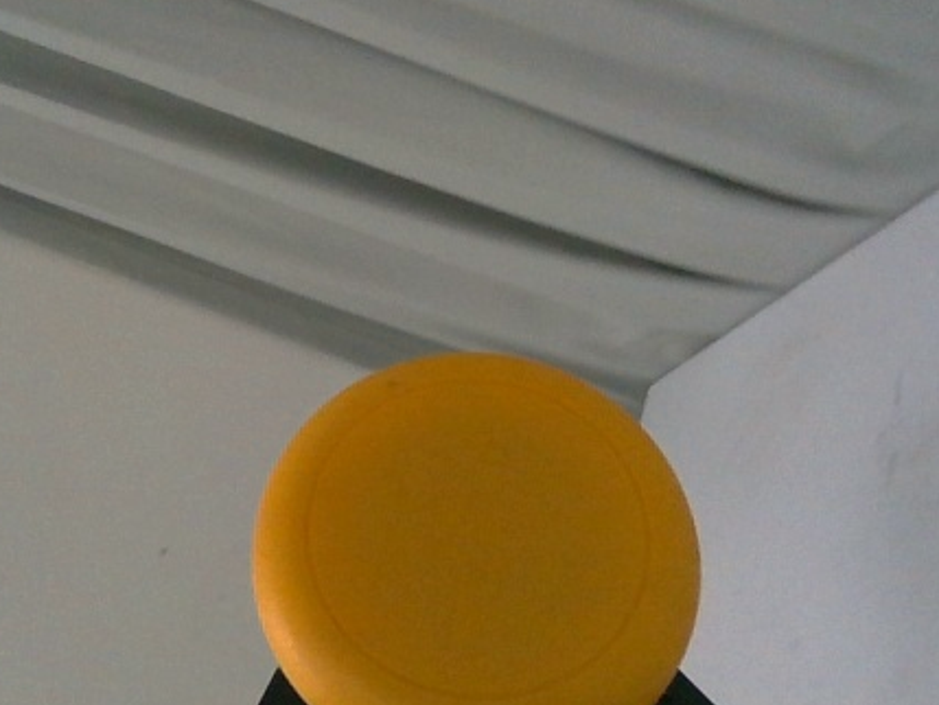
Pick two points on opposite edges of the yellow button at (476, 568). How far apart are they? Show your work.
Real span ~ 3.7 cm
Edge pixels: (254, 568), (697, 568)
Span in pixels = 697 - 254 = 443 px
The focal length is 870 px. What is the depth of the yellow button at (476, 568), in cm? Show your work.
Depth = focal length * real span / span in pixels = 870 * 3.7 / 443 = 7.3 cm
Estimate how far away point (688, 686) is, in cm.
7.7
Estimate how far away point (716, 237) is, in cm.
62.5
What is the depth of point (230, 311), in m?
0.876
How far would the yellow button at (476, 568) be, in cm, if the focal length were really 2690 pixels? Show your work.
Depth = focal length * real span / span in pixels = 2690 * 3.7 / 443 = 22.5 cm
